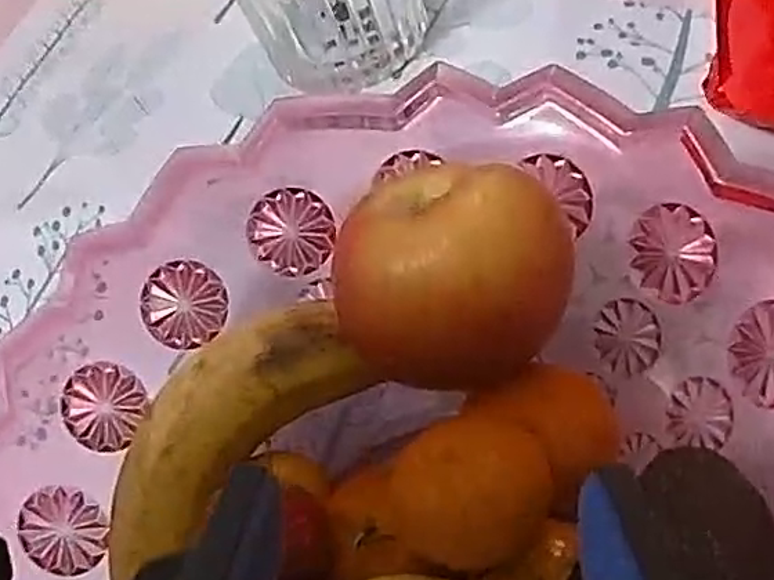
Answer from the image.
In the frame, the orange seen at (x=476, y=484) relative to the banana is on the right.
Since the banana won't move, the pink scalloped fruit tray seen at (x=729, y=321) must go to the left in the image to meet it.
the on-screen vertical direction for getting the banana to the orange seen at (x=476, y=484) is down
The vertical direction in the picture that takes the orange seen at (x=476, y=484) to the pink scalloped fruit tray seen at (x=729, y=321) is up.
